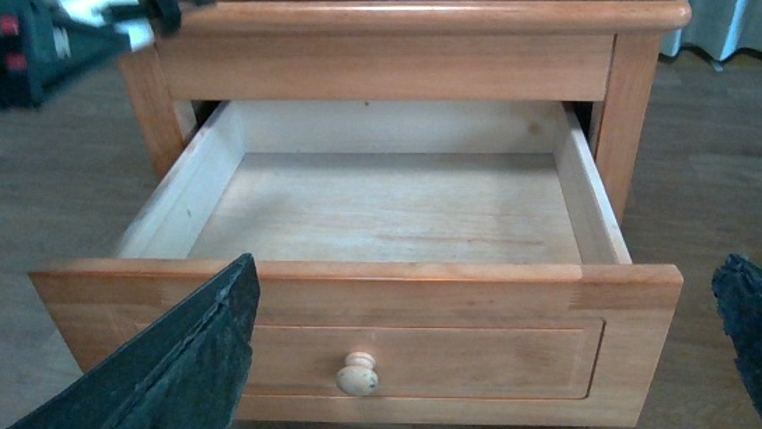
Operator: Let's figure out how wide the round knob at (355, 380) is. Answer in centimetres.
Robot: 2.3 centimetres
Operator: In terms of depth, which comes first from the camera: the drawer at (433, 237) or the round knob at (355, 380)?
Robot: The round knob
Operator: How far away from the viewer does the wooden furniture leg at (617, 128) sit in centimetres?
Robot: 48.7 centimetres
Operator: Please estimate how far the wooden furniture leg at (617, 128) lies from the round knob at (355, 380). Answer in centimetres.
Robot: 30.2 centimetres
